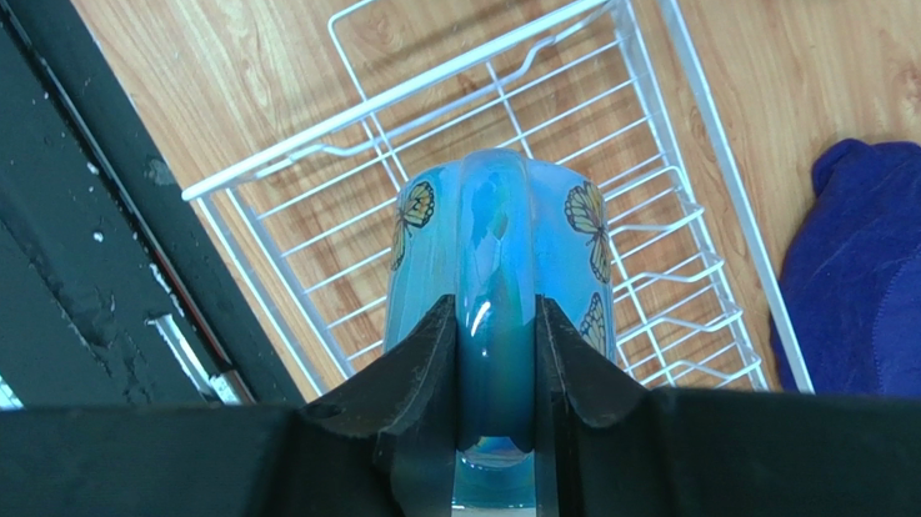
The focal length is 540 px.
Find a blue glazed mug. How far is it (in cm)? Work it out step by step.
Pixel: (502, 222)
Edges: (499, 150), (499, 507)
Apparent span = 507 - 150 = 357 px
Physical span: about 9.4 cm
Depth = focal length * physical span / apparent span = 540 * 9.4 / 357 = 14.2 cm
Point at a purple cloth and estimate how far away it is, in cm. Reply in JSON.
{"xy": [884, 265], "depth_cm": 45.8}
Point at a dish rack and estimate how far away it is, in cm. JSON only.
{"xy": [546, 91], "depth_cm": 38.8}
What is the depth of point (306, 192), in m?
0.37
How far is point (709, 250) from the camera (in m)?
0.37
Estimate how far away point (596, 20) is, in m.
0.39
